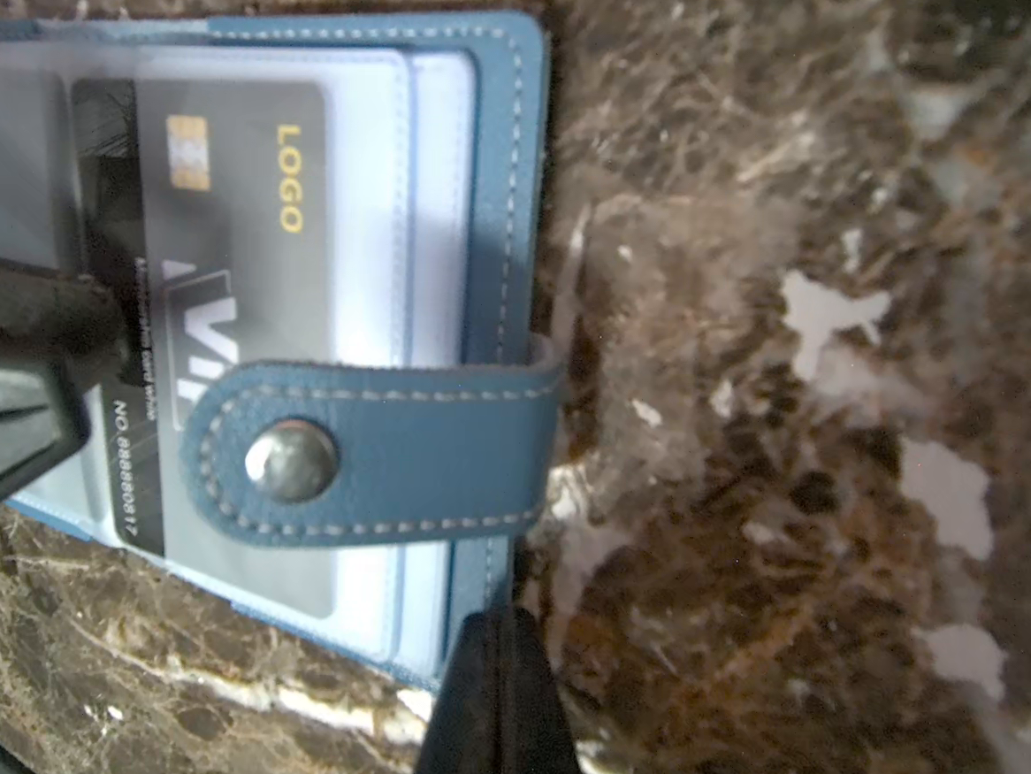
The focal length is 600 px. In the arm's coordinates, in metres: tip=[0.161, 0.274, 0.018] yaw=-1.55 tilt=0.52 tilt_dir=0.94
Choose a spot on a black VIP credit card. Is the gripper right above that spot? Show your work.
Black VIP credit card: at (212, 232)
Going straight down, the gripper lands at: (504, 615)
Offset right in the picture ≈ -0.047 m
Offset up in the picture ≈ 0.060 m
Picture right, in the arm's axes = (cos(yaw), sin(yaw)) = (cos(-1.55), sin(-1.55)) = (0.021, -1.000)
Picture up, in the arm's axes = (-sin(yaw), cos(yaw)) = (1.000, 0.021)
Move = offset right × picture right + offset up × picture up = -0.047 × (0.021, -1.000) + 0.060 × (1.000, 0.021) = (0.059, 0.048) m
New position = tip + move = (0.161, 0.274) + (0.059, 0.048) = (0.220, 0.322) m
Distance to move = √(0.059² + 0.048²) = 0.076 m
Lined up (within 0.02 m)? 0.076 ≥ 0.02, so no
